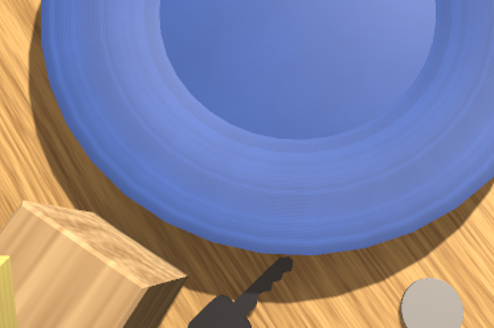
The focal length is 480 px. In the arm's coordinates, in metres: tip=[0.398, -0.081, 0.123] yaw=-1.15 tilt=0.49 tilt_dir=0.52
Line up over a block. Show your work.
Block: pixel (76, 318)
Where the gripper would land: (279, 280)
Gap right in the image ≈ -0.054 m
Gap up in the image ≈ -0.008 m
Image right, in the arm's axes = (cos(yaw), sin(yaw)) = (cos(-1.15), sin(-1.15)) = (0.408, -0.913)
Image up, in the arm's axes = (-sin(yaw), cos(yaw)) = (0.913, 0.408)
Move = gap right × image right + gap up × image up = -0.054 × (0.408, -0.913) + (-0.008) × (0.913, 0.408) = (-0.029, 0.046) m
Goal = tip + move = (0.398, -0.081) + (-0.029, 0.046) = (0.369, -0.035) m
Distance to move = √((-0.029)² + 0.046²) = 0.054 m
Lined up to begin with (within 0.02 m)? 0.054 ≥ 0.02, so no
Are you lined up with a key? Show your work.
Key: pixel (232, 315)
Where the gripper would land: (279, 280)
Gap right in the image ≈ -0.017 m
Gap up in the image ≈ -0.013 m
Image right, in the arm's axes = (cos(yaw), sin(yaw)) = (cos(-1.15), sin(-1.15)) = (0.408, -0.913)
Image up, in the arm's axes = (-sin(yaw), cos(yaw)) = (0.913, 0.408)
Move = gap right × image right + gap up × image up = -0.017 × (0.408, -0.913) + (-0.013) × (0.913, 0.408) = (-0.019, 0.010) m
Goal = tip + move = (0.398, -0.081) + (-0.019, 0.010) = (0.379, -0.071) m
Distance to move = √((-0.019)² + 0.010²) = 0.021 m
Lined up (within 0.02 m)? 0.021 ≥ 0.02, so no
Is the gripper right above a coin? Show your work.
Coin: pixel (432, 310)
Where the gripper would land: (279, 280)
Gap right in the image ≈ 0.058 m
Gap up in the image ≈ -0.010 m
Image right, in the arm's axes = (cos(yaw), sin(yaw)) = (cos(-1.15), sin(-1.15)) = (0.408, -0.913)
Image up, in the arm's axes = (-sin(yaw), cos(yaw)) = (0.913, 0.408)
Move = gap right × image right + gap up × image up = 0.058 × (0.408, -0.913) + (-0.010) × (0.913, 0.408) = (0.015, -0.057) m
Goal = tip + move = (0.398, -0.081) + (0.015, -0.057) = (0.413, -0.138) m
Distance to move = √(0.015² + (-0.057)²) = 0.059 m
Lined up (within 0.02 m)? 0.059 ≥ 0.02, so no
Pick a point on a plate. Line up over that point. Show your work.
Plate: pixel (299, 20)
Where the gripper would land: (279, 280)
Gap right in the image ≈ 0.007 m
Gap up in the image ≈ 0.108 m
Image right, in the arm's axes = (cos(yaw), sin(yaw)) = (cos(-1.15), sin(-1.15)) = (0.408, -0.913)
Image up, in the arm's axes = (-sin(yaw), cos(yaw)) = (0.913, 0.408)
Move = gap right × image right + gap up × image up = 0.007 × (0.408, -0.913) + 0.108 × (0.913, 0.408) = (0.101, 0.038) m
Goal = tip + move = (0.398, -0.081) + (0.101, 0.038) = (0.499, -0.043) m
Distance to move = √(0.101² + 0.038²) = 0.108 m
Lined up to begin with (within 0.02 m)? 0.108 ≥ 0.02, so no
